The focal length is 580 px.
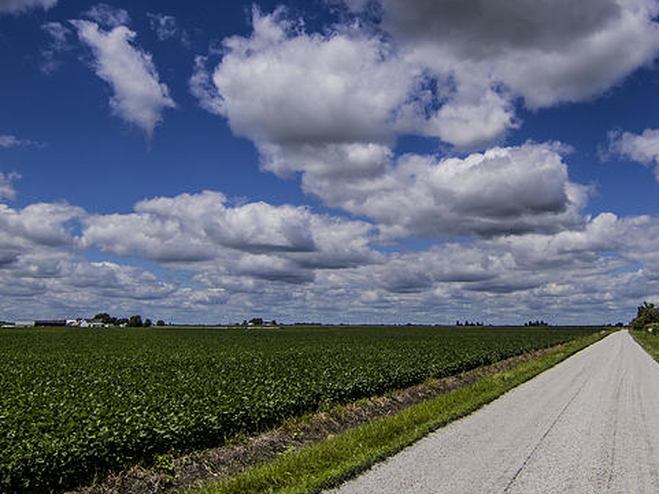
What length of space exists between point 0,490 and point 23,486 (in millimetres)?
358

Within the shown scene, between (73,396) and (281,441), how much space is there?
235 inches

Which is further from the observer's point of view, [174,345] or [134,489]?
[174,345]

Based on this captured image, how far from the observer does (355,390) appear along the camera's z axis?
20.3 m

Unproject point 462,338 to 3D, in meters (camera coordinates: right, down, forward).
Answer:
(17.98, 12.08, 76.92)

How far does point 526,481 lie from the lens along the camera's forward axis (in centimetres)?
882

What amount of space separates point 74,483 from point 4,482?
132cm

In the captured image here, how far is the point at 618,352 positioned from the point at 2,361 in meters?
47.0

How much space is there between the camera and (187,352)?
1590 inches

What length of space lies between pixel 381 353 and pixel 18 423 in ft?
83.4

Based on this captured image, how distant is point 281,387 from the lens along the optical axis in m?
18.4

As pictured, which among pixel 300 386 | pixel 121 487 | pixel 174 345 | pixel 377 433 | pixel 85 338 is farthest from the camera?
pixel 85 338

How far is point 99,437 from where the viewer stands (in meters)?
11.2

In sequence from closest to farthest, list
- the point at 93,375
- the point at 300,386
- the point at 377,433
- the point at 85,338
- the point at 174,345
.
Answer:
1. the point at 377,433
2. the point at 300,386
3. the point at 93,375
4. the point at 174,345
5. the point at 85,338

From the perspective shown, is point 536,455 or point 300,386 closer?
point 536,455

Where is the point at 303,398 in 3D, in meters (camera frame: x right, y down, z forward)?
(-0.59, 4.27, 17.37)

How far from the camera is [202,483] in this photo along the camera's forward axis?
1066 centimetres

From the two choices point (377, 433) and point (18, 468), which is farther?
point (377, 433)

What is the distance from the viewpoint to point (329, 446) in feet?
38.1

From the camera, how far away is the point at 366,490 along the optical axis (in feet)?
28.3

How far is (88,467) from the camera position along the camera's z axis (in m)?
10.8

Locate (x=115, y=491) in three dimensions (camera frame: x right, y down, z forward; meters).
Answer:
(-3.26, 3.83, 10.24)

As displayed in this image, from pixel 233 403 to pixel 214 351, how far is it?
27321mm
